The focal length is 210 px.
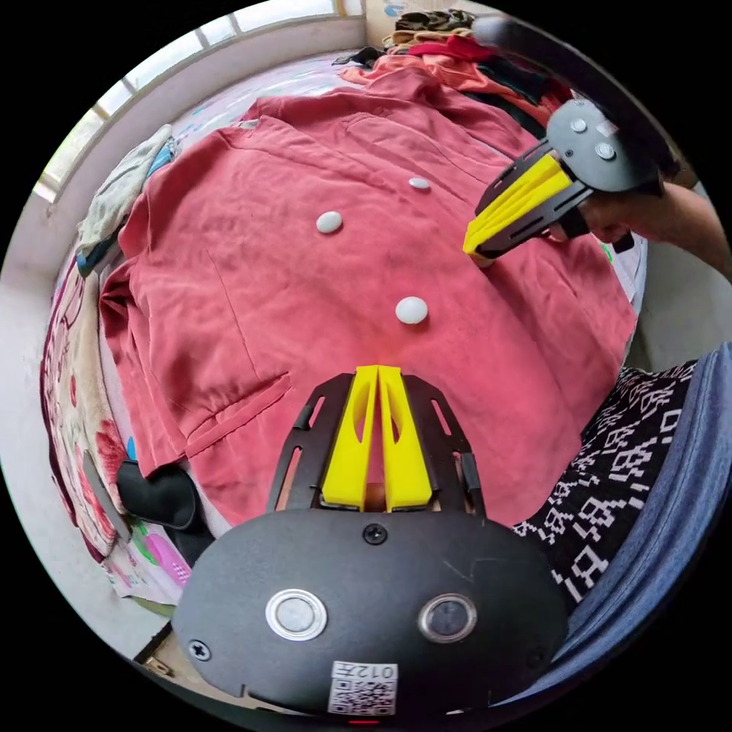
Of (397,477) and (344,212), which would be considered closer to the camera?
(397,477)

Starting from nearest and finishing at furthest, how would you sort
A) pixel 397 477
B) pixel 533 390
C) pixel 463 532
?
pixel 463 532, pixel 397 477, pixel 533 390

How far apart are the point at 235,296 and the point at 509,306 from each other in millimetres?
271

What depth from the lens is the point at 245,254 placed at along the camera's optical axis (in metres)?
0.186

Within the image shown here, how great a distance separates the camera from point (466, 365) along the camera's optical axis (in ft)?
0.511

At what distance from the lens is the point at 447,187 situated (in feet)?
0.627

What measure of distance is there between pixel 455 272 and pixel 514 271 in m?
0.077

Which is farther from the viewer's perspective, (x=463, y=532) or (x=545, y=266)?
(x=545, y=266)

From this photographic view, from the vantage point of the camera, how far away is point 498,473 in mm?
145

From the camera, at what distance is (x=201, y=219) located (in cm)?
17.9

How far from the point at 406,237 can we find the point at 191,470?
0.339 m

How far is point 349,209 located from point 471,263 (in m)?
0.128

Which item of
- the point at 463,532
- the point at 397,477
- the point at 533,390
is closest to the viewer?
the point at 463,532

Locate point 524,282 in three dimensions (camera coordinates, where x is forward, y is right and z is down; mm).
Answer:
(177, 163, -93)

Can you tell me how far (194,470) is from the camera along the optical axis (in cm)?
15.5

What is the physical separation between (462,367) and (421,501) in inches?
4.68

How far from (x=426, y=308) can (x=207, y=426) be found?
22.5 cm

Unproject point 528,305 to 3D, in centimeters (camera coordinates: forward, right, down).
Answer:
(17.4, 16.1, -6.7)

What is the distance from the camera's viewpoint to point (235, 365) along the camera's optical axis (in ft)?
0.557

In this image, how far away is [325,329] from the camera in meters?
0.175

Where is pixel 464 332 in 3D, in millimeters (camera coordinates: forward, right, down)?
(158, 76, -31)

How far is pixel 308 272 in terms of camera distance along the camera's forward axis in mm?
178
